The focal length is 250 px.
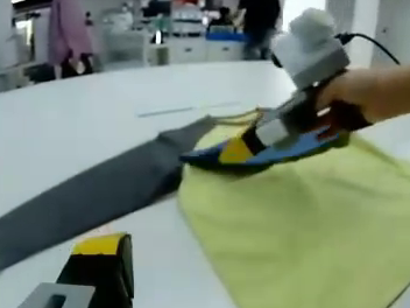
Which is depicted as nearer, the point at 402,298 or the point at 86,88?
the point at 402,298

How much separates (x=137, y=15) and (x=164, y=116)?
6330mm

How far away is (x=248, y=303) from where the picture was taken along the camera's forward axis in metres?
0.17

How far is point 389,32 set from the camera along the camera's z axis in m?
3.56

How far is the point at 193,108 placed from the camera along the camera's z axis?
0.56m

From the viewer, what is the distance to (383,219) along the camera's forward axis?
0.22m

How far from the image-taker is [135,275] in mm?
195

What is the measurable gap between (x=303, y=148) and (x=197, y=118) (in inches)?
9.53

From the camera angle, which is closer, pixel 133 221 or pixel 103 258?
pixel 103 258

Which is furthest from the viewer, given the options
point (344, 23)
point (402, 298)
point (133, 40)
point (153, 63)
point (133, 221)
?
point (344, 23)

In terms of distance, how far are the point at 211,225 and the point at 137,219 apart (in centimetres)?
8.2

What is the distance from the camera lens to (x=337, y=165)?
0.33m

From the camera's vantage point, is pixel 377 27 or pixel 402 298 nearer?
pixel 402 298

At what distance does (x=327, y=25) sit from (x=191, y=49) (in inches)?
92.79

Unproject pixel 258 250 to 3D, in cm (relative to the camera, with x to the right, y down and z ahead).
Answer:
(4.4, 8.8, 21.0)

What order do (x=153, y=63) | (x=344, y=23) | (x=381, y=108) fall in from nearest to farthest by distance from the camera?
(x=381, y=108) < (x=153, y=63) < (x=344, y=23)

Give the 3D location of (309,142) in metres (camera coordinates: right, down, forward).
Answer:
(0.150, -0.015, 0.334)

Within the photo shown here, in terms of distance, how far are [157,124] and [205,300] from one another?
362 mm

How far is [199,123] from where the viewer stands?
18.61 inches

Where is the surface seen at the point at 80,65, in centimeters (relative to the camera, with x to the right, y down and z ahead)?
(-96.7, -59.8, 159.9)

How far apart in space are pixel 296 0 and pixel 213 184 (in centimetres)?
599.9

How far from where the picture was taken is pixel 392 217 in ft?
0.72

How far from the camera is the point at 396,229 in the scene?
0.20 meters
